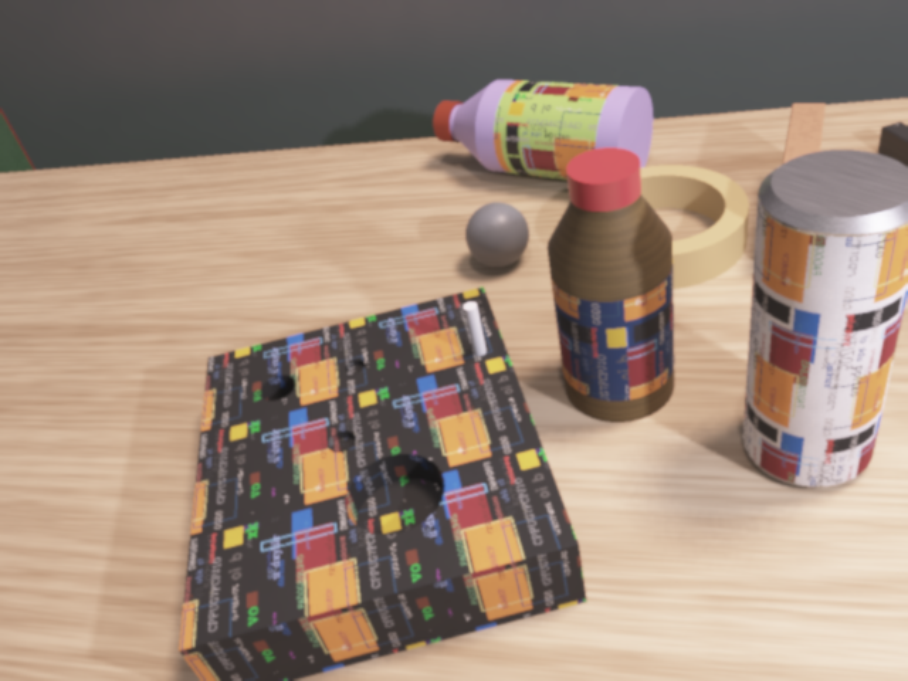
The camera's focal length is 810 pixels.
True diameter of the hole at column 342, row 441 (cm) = 1.3
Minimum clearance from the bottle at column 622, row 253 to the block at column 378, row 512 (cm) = 2.5
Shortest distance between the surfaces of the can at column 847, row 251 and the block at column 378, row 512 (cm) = 8.9
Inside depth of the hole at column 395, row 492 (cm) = 1.6
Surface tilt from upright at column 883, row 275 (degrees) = 0
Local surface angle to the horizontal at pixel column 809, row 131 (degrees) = 0
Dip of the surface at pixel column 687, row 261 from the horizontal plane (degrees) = 90
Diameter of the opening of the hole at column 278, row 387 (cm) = 1.8
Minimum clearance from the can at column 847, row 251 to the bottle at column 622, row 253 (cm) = 3.9
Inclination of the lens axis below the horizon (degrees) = 39
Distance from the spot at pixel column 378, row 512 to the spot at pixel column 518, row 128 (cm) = 30.6
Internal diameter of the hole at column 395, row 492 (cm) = 4.2
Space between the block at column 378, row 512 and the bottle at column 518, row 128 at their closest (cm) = 15.2
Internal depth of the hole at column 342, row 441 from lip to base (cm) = 0.5
